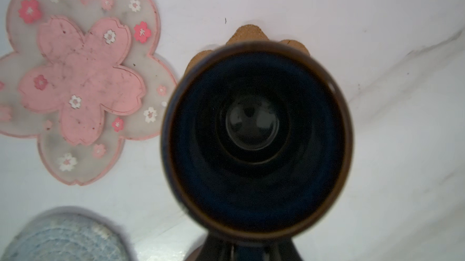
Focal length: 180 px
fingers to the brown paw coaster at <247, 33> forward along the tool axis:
8.9 cm
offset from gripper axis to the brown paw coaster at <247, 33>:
0.3 cm right, 7.3 cm up
